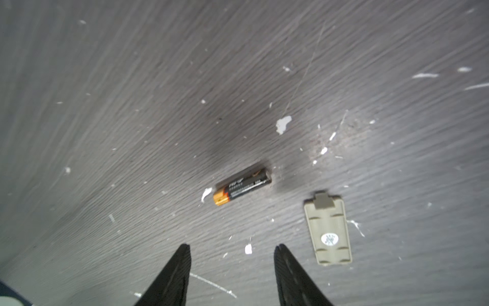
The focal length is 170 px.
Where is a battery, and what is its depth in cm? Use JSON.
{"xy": [247, 184], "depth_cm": 11.1}
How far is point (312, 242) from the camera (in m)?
0.13
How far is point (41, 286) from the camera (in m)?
0.30
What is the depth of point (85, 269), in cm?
23.2
